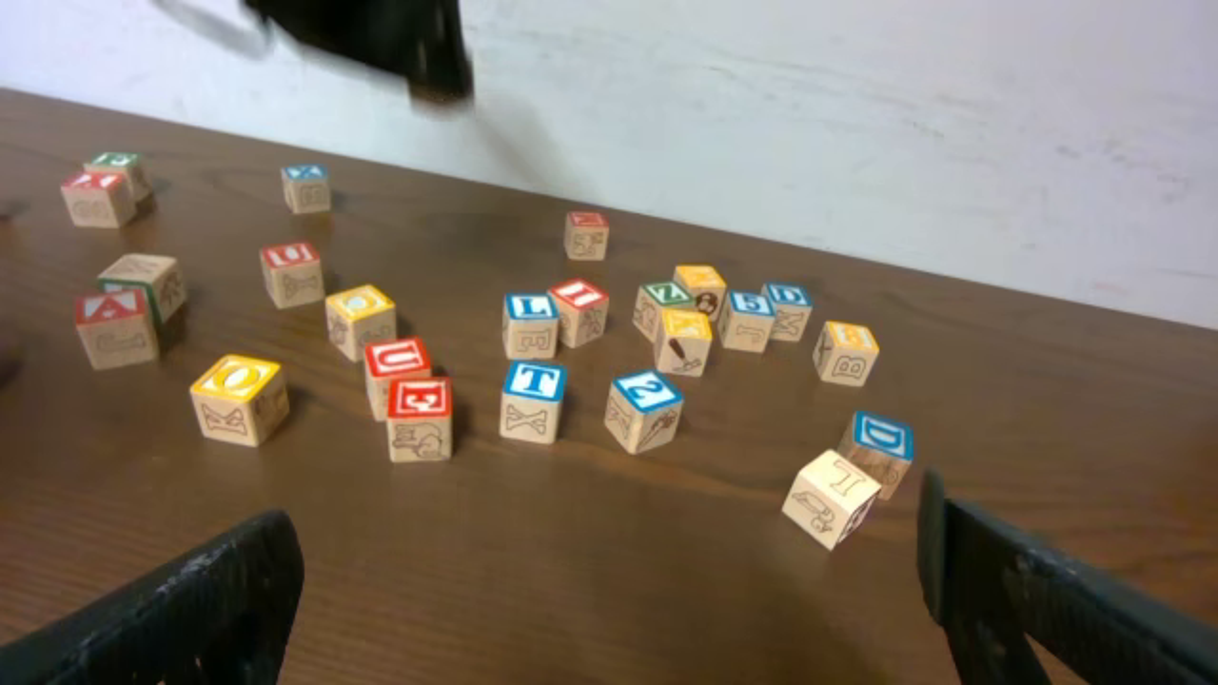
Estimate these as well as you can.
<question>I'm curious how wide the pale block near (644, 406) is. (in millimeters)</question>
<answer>40</answer>
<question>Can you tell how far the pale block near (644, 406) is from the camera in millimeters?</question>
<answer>318</answer>
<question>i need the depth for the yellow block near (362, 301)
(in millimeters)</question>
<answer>359</answer>
